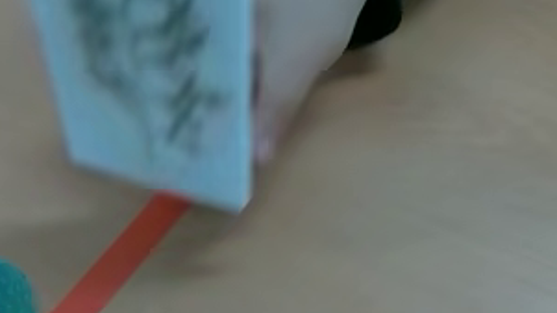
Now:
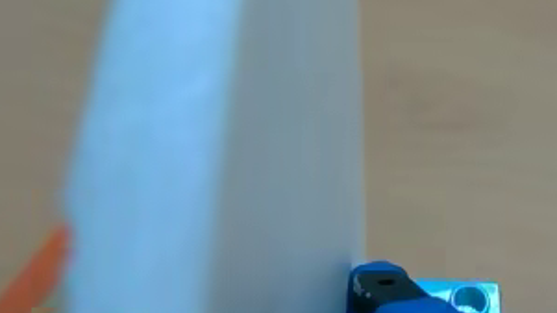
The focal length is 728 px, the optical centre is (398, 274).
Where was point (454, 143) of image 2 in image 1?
[502, 163]
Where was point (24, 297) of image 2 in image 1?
[119, 253]
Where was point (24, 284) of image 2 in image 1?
[119, 241]
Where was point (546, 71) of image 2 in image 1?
out of view
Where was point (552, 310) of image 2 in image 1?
out of view
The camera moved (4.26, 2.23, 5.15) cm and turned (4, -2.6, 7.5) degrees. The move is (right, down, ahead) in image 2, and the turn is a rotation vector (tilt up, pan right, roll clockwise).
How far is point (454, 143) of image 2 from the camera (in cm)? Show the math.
Match in image 1: (502, 163)
Lens distortion: small
Without the rotation = (502, 163) rotated by (-4, 2.6, -7.5) degrees = (523, 199)
Parallax in x = 523 - 454 = 69 px
Pixels from centre = 523 - 398 = 125 px
Depth = (focal length * move right - pixels from centre * move ahead) / parallax = (728 * 4.26 - 125 * 5.15) / 69 = (3101.28 - 643.75) / 69 = 2457.53 / 69 = 35.6 cm
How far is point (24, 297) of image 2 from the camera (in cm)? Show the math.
Match in image 1: (119, 253)
Lens distortion: small
Without the rotation = (119, 253) rotated by (-4, 2.6, -7.5) degrees = (159, 338)
Parallax in x = 159 - 24 = 135 px
Pixels from centre = 159 - 398 = -239 px
Depth = (focal length * move right - pixels from centre * move ahead) / parallax = (728 * 4.26 - (-239) * 5.15) / 135 = (3101.28 - (-1230.85)) / 135 = 4332.13 / 135 = 32.1 cm
